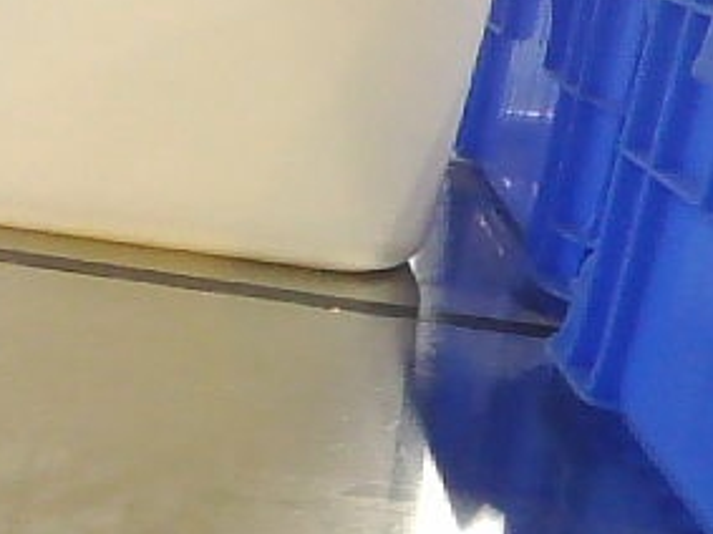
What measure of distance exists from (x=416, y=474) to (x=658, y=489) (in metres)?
0.076

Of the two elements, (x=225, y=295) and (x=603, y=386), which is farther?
(x=225, y=295)

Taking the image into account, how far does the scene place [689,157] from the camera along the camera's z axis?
37.5 cm

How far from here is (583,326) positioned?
0.429 m

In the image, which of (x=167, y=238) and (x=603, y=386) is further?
(x=167, y=238)

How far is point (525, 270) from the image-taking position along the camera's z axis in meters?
0.568

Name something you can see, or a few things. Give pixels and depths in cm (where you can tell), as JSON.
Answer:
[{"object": "cream-white tub", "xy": [207, 6], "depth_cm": 46.7}, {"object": "glossy floor", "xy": [34, 437]}]

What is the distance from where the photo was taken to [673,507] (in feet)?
1.210

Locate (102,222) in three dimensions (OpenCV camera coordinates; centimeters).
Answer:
(-10.2, -1.8, 49.8)

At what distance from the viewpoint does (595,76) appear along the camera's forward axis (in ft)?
1.664

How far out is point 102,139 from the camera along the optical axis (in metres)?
0.484

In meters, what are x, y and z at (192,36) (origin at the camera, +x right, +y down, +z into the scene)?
(-0.061, -0.087, 0.471)

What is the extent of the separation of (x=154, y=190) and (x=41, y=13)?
0.258 feet

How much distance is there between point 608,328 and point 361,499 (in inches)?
4.41

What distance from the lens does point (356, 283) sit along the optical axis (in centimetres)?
51.5

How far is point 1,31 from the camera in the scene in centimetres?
46.7

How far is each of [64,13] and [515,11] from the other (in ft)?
0.849

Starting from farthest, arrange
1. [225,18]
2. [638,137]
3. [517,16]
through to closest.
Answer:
1. [517,16]
2. [225,18]
3. [638,137]
